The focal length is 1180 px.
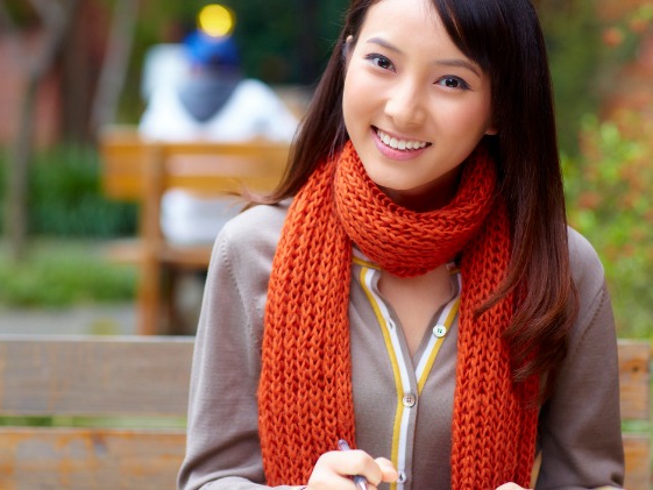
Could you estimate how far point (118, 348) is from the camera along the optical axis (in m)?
2.52

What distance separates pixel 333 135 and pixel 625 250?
180 centimetres

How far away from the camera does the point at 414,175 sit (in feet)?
6.40

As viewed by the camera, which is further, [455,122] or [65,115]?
[65,115]

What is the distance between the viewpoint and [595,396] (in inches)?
83.4

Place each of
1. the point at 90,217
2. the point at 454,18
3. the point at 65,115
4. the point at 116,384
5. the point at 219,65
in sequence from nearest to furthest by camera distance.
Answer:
1. the point at 454,18
2. the point at 116,384
3. the point at 219,65
4. the point at 90,217
5. the point at 65,115

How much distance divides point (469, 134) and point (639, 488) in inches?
39.4

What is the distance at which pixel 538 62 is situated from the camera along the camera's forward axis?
6.40 feet

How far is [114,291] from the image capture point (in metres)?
8.32

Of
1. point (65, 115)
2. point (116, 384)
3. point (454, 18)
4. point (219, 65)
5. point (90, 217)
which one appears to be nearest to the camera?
point (454, 18)

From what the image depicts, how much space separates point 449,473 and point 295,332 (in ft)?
1.19

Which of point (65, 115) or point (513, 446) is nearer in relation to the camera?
point (513, 446)

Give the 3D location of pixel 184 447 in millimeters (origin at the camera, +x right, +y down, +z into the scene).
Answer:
(-304, 434, 2530)

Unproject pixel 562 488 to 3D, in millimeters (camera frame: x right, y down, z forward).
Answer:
(424, 437, 2141)

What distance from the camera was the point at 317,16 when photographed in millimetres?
10166

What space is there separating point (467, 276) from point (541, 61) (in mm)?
391

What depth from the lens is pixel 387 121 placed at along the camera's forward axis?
1.93 meters

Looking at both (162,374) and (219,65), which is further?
(219,65)

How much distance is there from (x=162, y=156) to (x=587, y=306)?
3.81m

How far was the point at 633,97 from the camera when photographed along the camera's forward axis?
7.47 m

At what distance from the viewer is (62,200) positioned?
36.4 ft

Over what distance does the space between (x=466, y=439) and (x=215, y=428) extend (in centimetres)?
43

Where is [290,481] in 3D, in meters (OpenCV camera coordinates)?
(-0.06, 0.40, 2.02)
